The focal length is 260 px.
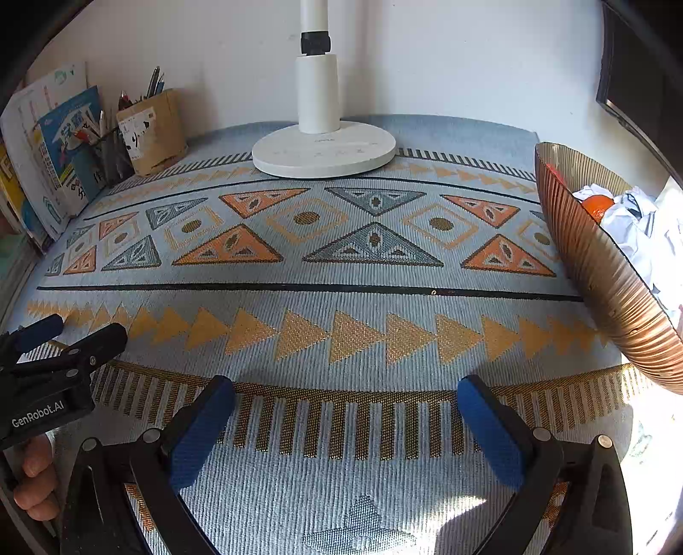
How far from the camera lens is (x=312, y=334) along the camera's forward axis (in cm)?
12.7

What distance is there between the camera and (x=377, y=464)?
9.1 cm

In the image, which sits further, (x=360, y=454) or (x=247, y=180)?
(x=247, y=180)

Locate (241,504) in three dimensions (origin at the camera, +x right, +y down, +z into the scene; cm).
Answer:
(-4.2, 8.3, 7.9)

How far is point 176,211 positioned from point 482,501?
0.304 m

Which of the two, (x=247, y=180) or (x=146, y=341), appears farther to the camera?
(x=247, y=180)

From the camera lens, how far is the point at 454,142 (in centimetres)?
27.7

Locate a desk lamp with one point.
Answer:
[325, 147]

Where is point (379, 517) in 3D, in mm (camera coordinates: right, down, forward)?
(14, 84, 77)

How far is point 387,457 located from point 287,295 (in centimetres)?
9.6

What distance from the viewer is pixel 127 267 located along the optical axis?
0.161 m

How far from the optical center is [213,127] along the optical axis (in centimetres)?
30.3

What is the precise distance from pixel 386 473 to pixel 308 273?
111 mm

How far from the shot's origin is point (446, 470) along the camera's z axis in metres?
0.087

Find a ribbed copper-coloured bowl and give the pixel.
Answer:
(606, 273)

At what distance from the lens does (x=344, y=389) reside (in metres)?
0.111

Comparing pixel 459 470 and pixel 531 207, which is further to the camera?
pixel 531 207

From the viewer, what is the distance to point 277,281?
0.147 metres

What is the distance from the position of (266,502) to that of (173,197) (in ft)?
0.922
